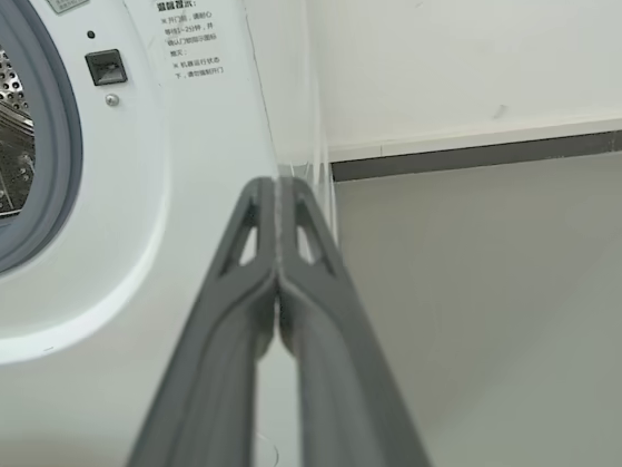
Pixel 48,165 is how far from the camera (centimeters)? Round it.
Roughly 38 centimeters from the viewpoint.
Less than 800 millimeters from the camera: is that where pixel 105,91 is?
yes
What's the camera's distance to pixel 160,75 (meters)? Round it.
Somewhere near 0.32 meters.
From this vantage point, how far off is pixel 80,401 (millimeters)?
The camera is 530 millimeters from pixel 80,401.
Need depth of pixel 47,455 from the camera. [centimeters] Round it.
Roughly 59 centimeters from the viewpoint.
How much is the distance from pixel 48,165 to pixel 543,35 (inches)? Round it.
Best guess: 32 inches.
